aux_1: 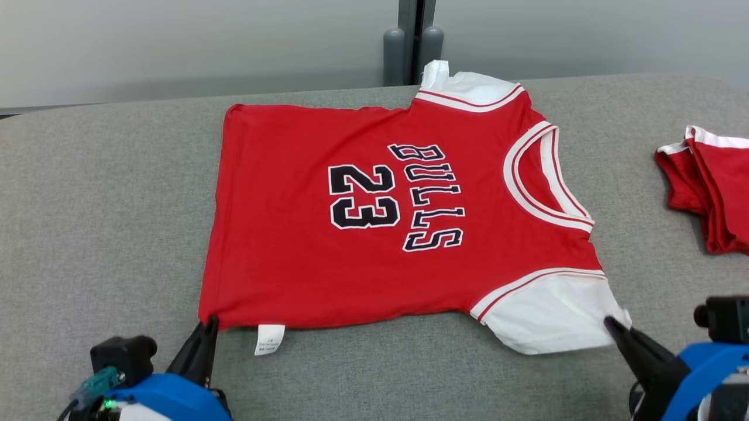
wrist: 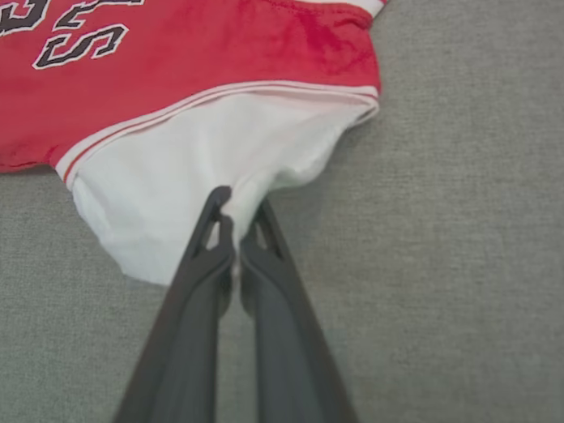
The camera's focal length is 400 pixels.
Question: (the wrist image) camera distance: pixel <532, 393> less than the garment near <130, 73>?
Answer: Yes.

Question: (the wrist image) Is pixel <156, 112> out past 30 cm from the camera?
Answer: No.

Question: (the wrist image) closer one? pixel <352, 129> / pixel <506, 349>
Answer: Pixel <506, 349> is nearer the lens.

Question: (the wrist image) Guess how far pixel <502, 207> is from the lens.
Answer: 18.0 cm, roughly.

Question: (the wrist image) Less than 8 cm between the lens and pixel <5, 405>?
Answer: No.

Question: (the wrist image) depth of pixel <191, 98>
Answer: Somewhere near 19.9 cm.

